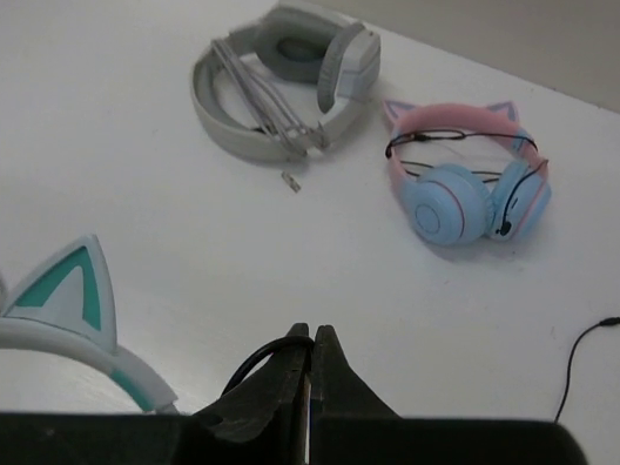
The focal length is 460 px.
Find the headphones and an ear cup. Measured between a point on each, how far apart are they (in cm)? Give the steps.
Headphones: at (305, 44), depth ≈ 54.8 cm
Ear cup: at (332, 62), depth ≈ 49.6 cm
Offset in the image plane ≈ 5.7 cm
Depth offset = 54.8 - 49.6 = 5.2 cm
Straight-line distance = sqrt(offset in the image plane^2 + depth offset^2) = sqrt(5.7^2 + 5.2^2) = 7.7 cm
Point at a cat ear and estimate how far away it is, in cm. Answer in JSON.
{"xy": [506, 108], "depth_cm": 57.1}
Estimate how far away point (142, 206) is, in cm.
49.2
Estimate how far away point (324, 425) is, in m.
0.035
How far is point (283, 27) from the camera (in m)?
0.529
